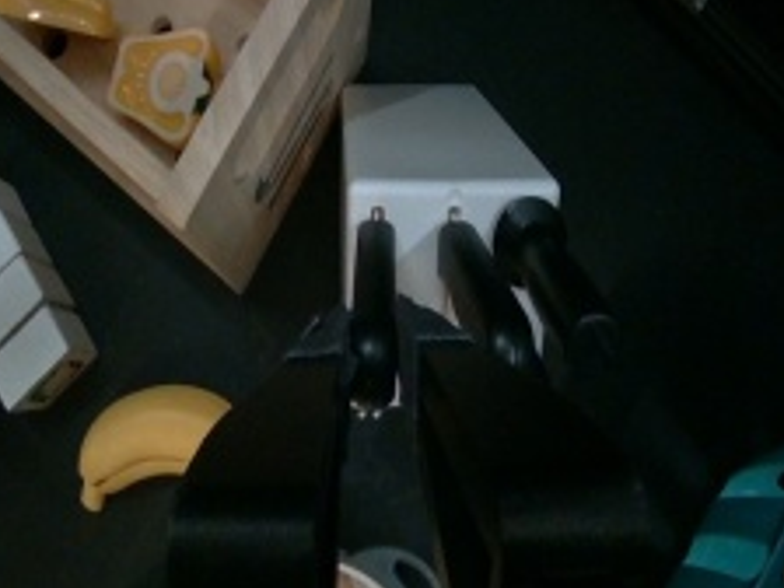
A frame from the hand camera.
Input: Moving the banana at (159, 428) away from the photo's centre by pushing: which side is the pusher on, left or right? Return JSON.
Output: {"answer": "right"}
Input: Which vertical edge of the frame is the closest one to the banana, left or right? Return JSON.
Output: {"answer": "left"}
